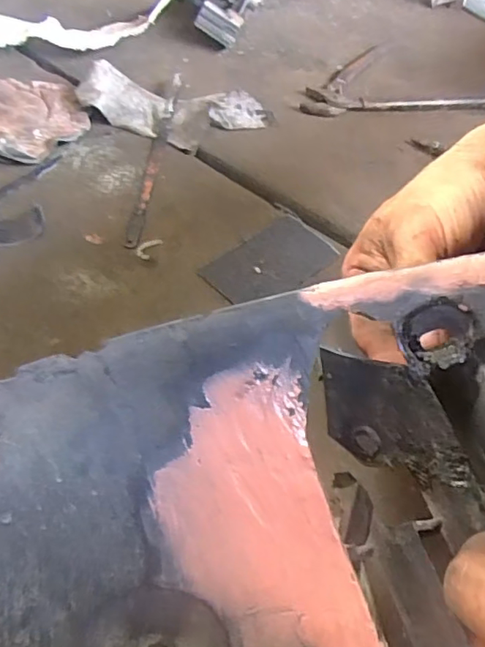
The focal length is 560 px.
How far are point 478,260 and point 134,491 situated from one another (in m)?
0.169

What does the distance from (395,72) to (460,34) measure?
0.661ft

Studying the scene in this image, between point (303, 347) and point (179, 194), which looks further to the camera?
point (179, 194)

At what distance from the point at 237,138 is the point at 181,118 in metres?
0.068

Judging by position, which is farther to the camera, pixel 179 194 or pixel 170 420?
pixel 179 194

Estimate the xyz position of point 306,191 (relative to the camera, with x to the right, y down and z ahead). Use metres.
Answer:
(0.065, -0.136, 0.575)

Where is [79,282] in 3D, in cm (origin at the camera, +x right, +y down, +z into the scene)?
(-13.5, -3.4, 46.8)

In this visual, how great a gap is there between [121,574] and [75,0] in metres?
0.849

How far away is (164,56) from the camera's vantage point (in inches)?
28.72

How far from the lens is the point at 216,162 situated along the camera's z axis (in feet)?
1.948

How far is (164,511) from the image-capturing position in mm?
245

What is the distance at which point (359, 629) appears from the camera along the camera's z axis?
0.224 meters

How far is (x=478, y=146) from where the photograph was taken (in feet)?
0.891

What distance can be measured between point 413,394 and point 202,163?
42.6cm

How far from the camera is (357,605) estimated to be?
22.6cm

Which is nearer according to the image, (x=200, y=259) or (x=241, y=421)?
(x=241, y=421)

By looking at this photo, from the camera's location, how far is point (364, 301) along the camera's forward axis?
220 mm

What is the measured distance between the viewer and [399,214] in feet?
0.840

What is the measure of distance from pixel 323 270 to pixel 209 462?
11.14 inches

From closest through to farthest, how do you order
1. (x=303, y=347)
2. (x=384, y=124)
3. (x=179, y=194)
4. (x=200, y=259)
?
1. (x=303, y=347)
2. (x=200, y=259)
3. (x=179, y=194)
4. (x=384, y=124)

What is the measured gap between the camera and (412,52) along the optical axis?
31.46 inches

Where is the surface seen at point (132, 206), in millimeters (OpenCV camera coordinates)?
(-104, -112, 535)

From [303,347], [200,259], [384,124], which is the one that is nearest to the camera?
[303,347]
